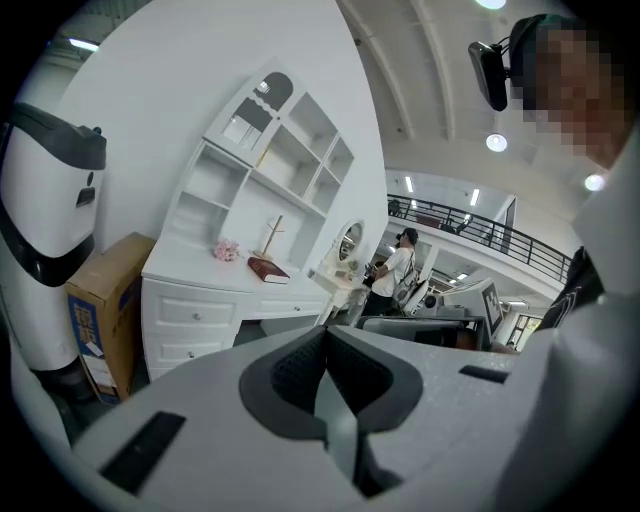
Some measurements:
Question: Find the real distance, not the image one, between the point at (422, 323) and the point at (307, 159).
Answer: 1.22 meters

Question: What distance is the book at (267, 267) from the camera at?
Answer: 0.80 meters

Question: The white bench at (184, 265) and the point at (364, 137): which is further from the camera?
Answer: the point at (364, 137)

Question: Is it the point at (356, 203) or the point at (455, 188) that's farther from the camera?
Answer: the point at (455, 188)

Question: distance camera the point at (334, 183)
Answer: 1.27 meters

